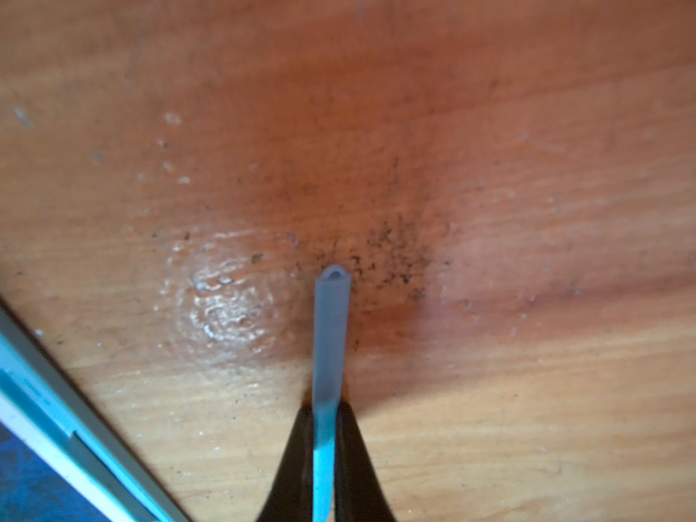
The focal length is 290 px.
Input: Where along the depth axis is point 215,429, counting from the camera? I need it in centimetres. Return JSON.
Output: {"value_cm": 9.6}
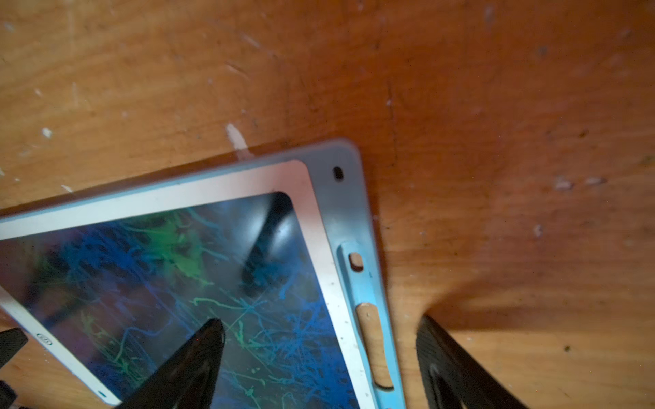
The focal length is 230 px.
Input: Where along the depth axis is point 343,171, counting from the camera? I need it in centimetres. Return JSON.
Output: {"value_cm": 7.2}
